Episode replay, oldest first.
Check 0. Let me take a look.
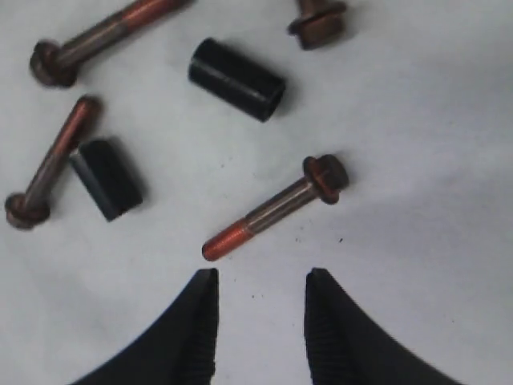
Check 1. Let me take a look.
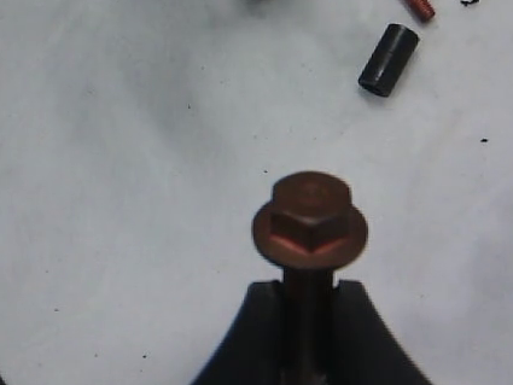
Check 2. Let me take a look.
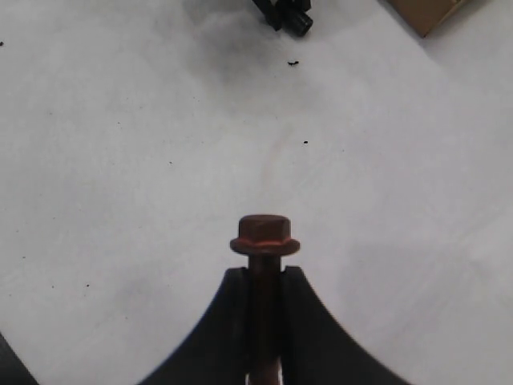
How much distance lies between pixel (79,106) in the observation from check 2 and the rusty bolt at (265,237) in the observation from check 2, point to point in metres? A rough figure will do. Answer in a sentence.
Pixel (79,106) in the observation from check 2 and the rusty bolt at (265,237) in the observation from check 2 sit about 0.26 m from each other.

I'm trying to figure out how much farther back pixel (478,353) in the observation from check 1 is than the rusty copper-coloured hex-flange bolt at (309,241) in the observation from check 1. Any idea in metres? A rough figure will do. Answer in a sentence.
Seen from the camera, pixel (478,353) in the observation from check 1 lies further off than the rusty copper-coloured hex-flange bolt at (309,241) in the observation from check 1 by about 0.20 m.

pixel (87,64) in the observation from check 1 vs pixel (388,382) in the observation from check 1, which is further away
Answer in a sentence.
As for pixel (87,64) in the observation from check 1 and pixel (388,382) in the observation from check 1, the farther away is pixel (87,64) in the observation from check 1.

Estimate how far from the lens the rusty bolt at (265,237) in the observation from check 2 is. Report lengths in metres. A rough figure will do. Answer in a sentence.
In camera coordinates, the rusty bolt at (265,237) in the observation from check 2 has a depth of 0.10 m.

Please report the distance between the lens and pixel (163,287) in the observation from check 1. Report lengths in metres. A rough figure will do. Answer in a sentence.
The distance between the lens and pixel (163,287) in the observation from check 1 is 0.30 m.

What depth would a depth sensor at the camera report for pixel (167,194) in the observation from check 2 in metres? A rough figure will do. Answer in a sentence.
Looking through the camera, pixel (167,194) in the observation from check 2 is about 0.30 m away.

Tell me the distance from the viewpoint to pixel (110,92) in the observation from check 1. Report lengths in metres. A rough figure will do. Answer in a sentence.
Pixel (110,92) in the observation from check 1 lies at roughly 0.31 m from the camera.

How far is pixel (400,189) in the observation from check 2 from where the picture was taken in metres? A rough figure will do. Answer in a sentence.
Measured from the camera, pixel (400,189) in the observation from check 2 is 0.33 m away.

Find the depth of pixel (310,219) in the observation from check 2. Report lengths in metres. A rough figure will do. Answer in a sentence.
The distance between the lens and pixel (310,219) in the observation from check 2 is 0.32 m.

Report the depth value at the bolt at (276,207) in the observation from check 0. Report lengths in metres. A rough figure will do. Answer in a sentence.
The depth of the bolt at (276,207) in the observation from check 0 is 0.16 m.

